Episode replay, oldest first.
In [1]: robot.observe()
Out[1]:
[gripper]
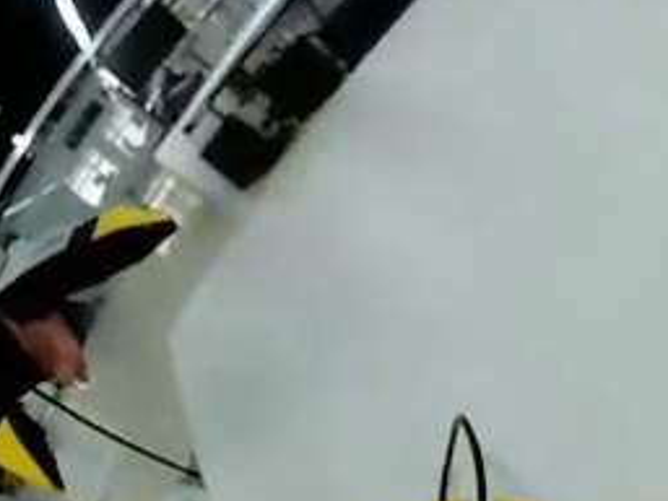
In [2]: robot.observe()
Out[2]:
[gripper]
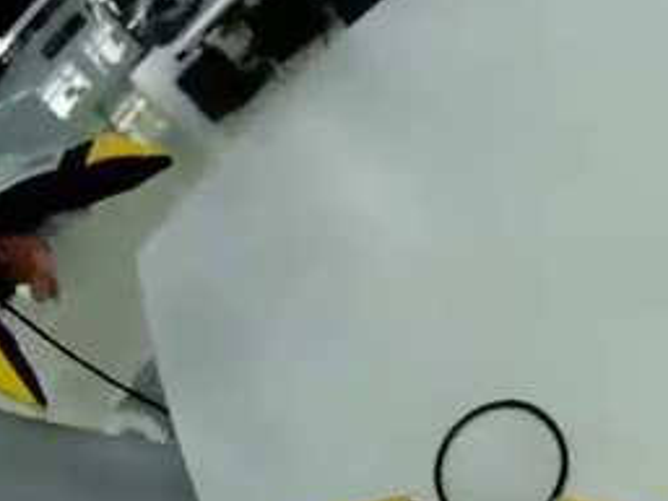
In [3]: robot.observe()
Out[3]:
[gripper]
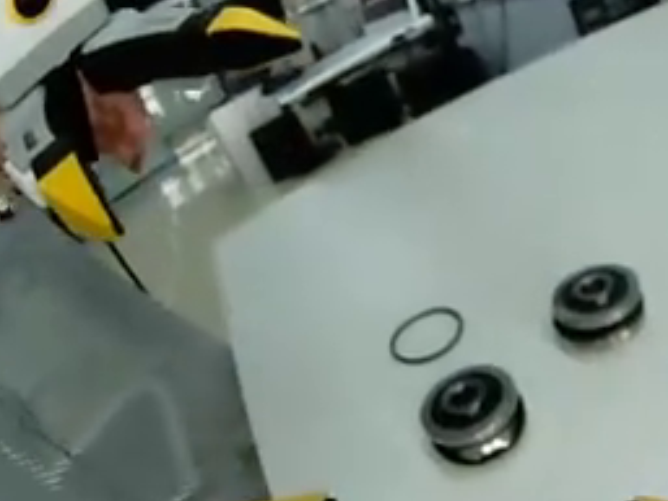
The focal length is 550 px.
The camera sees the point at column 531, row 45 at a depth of 2121 mm.
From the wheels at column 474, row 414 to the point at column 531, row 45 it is 2268 mm.
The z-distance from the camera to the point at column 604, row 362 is 215 mm.
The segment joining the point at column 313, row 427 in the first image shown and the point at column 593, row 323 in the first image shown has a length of 136 mm.
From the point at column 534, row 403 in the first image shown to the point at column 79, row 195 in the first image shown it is 5493 mm.
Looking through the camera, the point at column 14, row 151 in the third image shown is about 235 mm away.
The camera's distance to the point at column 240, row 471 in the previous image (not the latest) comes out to 232 mm.
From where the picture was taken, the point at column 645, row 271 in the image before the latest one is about 155 mm away.
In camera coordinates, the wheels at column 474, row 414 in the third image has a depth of 207 mm.
